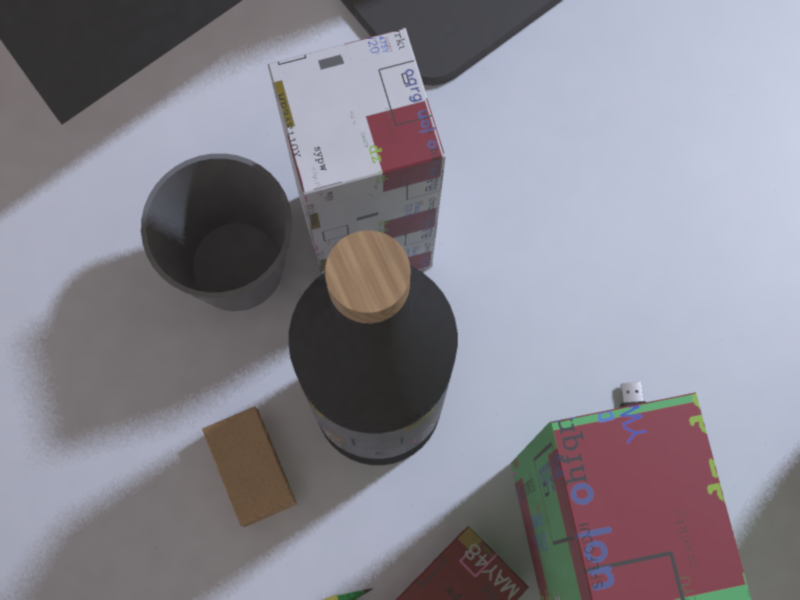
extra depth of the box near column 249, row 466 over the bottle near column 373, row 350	203 millimetres.
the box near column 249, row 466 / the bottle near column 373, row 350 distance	229 millimetres.
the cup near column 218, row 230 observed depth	726 millimetres.
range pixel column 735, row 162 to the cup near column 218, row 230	328 millimetres.
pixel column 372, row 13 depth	755 millimetres.
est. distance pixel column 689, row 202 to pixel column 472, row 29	177 millimetres.
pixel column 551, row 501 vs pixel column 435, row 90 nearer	Pixel column 551, row 501.
